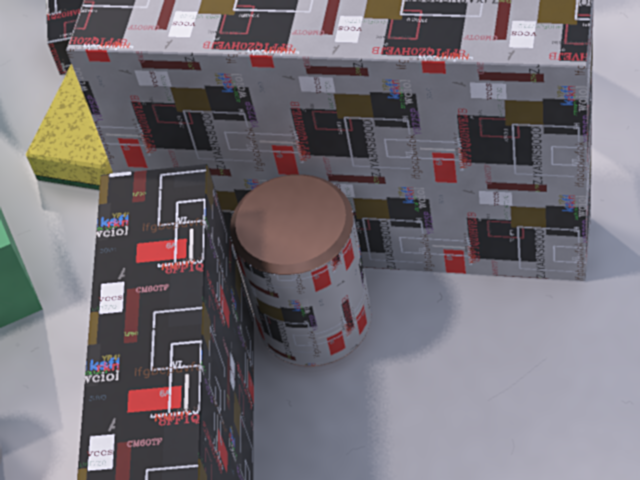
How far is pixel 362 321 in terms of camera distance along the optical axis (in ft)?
3.19

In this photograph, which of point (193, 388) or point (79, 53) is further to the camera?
point (79, 53)

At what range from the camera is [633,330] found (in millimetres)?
966

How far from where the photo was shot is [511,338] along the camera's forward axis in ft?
3.19

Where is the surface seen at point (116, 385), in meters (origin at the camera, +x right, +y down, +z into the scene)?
(-0.105, 0.075, 0.800)

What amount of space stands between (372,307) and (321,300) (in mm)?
87

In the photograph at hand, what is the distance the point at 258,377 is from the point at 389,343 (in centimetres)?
8.6

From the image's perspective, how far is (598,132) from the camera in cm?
106.3

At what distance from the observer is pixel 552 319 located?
0.98 m

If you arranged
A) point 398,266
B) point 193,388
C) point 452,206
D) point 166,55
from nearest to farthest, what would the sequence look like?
point 193,388
point 166,55
point 452,206
point 398,266

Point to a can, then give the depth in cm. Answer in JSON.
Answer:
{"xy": [302, 269], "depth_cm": 89.5}

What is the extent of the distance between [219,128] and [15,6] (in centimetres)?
36.0

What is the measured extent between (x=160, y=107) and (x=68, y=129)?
0.19 m

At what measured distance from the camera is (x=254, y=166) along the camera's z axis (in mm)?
951

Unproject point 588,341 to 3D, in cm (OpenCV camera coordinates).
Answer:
(16.8, 6.3, 96.5)

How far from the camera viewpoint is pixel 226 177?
0.96 metres

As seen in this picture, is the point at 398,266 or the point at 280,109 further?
the point at 398,266

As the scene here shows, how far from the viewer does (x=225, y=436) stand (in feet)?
2.79
